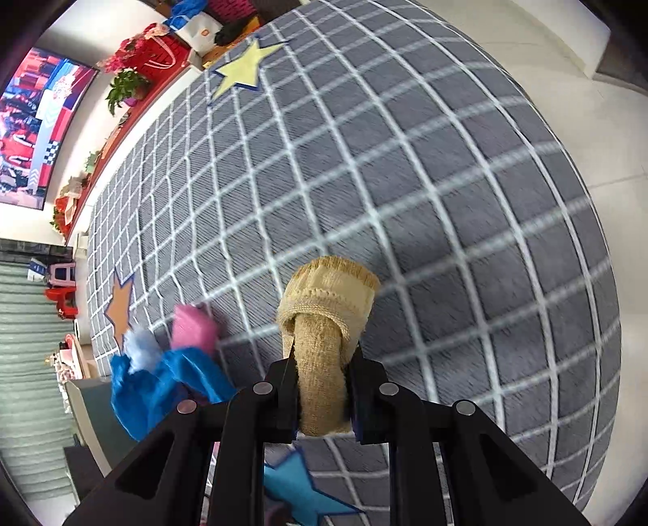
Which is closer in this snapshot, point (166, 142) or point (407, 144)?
point (407, 144)

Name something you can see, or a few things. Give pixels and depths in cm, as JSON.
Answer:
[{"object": "tan rolled sock", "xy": [328, 320], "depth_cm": 9.1}]

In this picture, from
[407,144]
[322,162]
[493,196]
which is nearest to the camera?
[493,196]

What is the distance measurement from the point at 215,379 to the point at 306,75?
0.883 ft

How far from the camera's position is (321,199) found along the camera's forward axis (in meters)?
0.165

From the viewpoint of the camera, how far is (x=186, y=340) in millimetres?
188

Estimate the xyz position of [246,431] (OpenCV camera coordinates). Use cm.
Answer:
(-2.2, 4.2, 5.6)

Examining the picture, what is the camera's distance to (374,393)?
76 mm

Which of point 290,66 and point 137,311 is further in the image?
point 137,311

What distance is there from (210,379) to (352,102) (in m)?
0.231

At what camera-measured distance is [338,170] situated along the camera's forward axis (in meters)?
0.161

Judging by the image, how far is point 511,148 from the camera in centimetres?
11.2

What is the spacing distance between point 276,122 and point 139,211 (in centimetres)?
23.8

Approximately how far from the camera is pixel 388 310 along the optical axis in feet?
0.476

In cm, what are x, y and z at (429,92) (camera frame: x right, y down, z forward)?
(7.5, -13.5, 13.3)

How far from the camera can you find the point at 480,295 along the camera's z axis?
123 millimetres

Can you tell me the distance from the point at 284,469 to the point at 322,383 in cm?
16.3

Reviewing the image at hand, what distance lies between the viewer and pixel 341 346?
9.1 cm
